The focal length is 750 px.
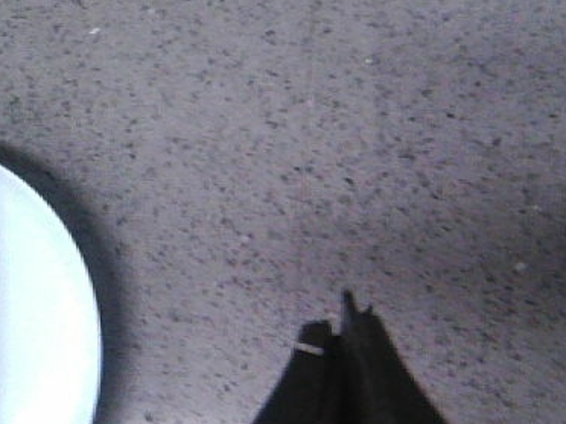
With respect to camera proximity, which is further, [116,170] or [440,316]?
[116,170]

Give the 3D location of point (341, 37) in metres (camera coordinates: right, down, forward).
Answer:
(0.025, -0.075, 0.316)

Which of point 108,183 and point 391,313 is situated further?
point 108,183

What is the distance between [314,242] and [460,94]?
0.09 metres

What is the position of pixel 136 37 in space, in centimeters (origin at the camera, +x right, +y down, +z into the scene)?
(-6.4, -7.6, 32.8)

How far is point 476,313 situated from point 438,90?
93mm

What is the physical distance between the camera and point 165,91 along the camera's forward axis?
32.3 cm

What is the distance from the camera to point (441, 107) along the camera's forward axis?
0.31 metres

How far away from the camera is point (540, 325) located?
29.1 cm

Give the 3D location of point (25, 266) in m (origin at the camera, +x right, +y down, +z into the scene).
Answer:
(-0.103, 0.022, 0.311)

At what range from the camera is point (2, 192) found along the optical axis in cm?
30.4

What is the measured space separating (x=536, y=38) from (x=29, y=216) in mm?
218

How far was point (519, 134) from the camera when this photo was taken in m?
0.30

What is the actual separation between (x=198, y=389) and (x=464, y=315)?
110 mm

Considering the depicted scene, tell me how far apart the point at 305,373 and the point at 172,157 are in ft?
0.76

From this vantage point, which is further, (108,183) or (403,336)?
(108,183)

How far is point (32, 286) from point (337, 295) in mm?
122

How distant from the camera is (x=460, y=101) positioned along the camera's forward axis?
12.06 inches

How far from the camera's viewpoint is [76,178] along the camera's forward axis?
1.057 feet

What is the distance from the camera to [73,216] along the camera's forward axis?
0.32 metres

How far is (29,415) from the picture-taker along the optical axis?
0.31m
